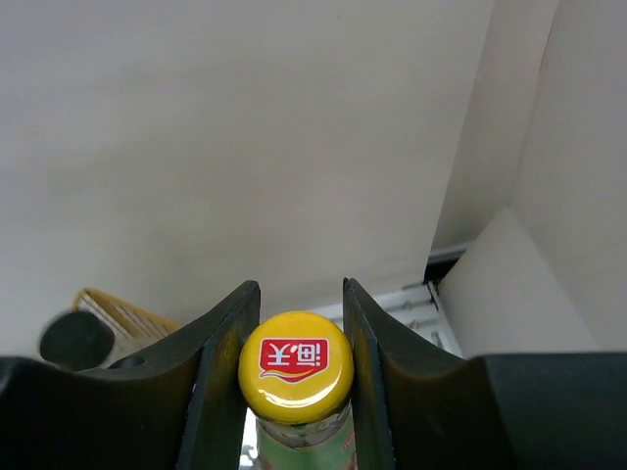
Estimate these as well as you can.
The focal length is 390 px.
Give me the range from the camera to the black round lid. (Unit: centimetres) About 20.1 centimetres.
